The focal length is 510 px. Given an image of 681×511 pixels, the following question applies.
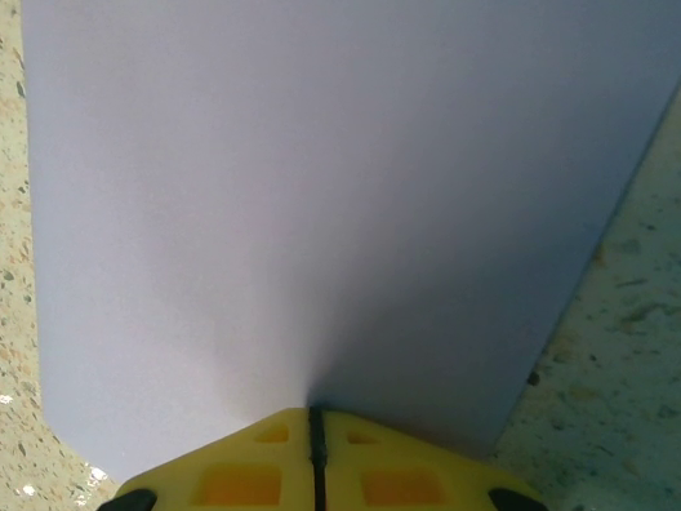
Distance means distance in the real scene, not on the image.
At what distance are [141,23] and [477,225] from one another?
61mm

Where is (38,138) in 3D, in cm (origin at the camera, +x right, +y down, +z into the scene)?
(-6.2, -2.4, 10.0)

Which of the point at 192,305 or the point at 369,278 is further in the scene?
the point at 192,305

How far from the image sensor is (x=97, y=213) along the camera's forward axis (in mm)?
100

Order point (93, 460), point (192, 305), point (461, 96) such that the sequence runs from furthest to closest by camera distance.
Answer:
point (93, 460) → point (192, 305) → point (461, 96)

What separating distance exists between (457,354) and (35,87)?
9.2cm

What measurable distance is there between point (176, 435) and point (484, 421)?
7.4cm

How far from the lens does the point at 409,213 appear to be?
0.228 ft

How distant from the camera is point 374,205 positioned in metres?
0.07

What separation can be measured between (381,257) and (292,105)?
0.083 feet

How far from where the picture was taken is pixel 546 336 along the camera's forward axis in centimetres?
6.7

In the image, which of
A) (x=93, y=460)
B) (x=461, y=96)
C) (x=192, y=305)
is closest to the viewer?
(x=461, y=96)

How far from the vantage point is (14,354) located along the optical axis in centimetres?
14.0

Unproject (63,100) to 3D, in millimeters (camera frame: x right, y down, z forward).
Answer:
(-53, -30, 92)

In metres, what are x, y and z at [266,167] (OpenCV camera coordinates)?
(-0.011, -0.014, 0.077)

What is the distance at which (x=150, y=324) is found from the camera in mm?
105

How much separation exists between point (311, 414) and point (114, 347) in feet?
0.18

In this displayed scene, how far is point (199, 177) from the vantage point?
8.4 centimetres

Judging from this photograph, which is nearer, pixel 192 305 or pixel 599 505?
pixel 599 505

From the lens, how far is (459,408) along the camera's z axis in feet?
0.26

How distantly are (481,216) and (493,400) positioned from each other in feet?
0.09

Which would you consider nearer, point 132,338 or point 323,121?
point 323,121

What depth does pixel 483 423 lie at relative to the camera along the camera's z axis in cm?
7.7
